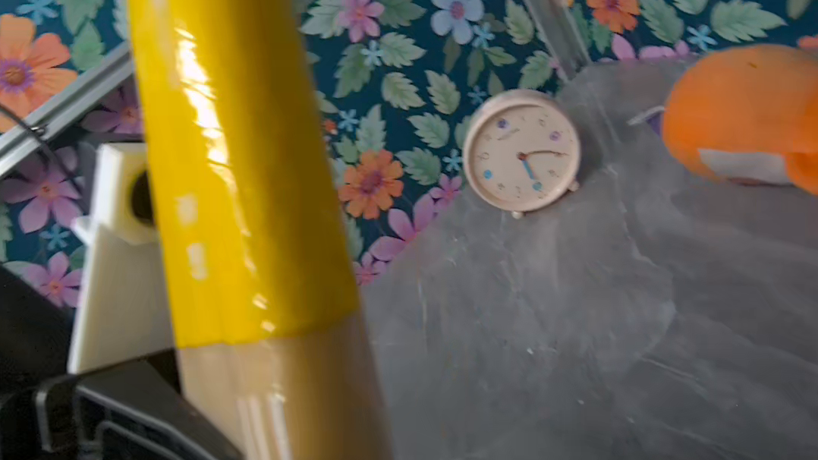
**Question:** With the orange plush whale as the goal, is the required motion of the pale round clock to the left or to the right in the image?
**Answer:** Right.

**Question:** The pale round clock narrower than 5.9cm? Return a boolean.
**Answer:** False

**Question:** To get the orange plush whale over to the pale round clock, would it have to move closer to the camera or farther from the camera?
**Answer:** Farther.

